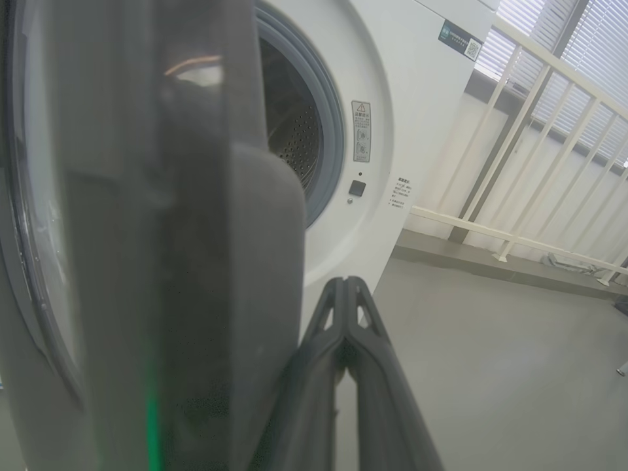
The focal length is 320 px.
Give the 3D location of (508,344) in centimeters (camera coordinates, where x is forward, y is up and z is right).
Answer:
(110.3, -41.0, 72.9)

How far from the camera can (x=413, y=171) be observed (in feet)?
1.557

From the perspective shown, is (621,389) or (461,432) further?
(621,389)

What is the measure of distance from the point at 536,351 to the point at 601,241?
4.449 feet

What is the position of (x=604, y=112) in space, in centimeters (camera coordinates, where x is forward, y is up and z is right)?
(146.4, 63.5, 147.5)

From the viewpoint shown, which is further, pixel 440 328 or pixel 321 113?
pixel 440 328

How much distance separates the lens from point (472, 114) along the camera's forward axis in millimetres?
1423

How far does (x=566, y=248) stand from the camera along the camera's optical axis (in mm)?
1857

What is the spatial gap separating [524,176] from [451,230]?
0.473 m

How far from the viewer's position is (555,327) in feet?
4.400

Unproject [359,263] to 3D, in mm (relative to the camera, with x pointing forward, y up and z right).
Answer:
(531, -49, 77)

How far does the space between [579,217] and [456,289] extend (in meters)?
1.083

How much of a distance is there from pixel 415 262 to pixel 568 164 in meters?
1.005

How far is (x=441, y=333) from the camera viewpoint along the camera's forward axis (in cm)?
104.7

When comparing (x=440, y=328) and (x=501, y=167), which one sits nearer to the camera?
(x=440, y=328)

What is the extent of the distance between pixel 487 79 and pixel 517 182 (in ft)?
1.859

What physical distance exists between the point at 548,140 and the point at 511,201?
13.76 inches

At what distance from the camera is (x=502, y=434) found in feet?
2.357

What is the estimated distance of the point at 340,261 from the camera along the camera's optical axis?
523mm

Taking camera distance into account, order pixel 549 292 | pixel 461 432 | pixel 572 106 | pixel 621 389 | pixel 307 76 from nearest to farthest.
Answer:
pixel 307 76 → pixel 461 432 → pixel 621 389 → pixel 572 106 → pixel 549 292

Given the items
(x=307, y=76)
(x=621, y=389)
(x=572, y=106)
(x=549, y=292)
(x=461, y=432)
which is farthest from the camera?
(x=549, y=292)

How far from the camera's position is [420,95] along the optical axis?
427 millimetres

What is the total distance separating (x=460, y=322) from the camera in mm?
1149
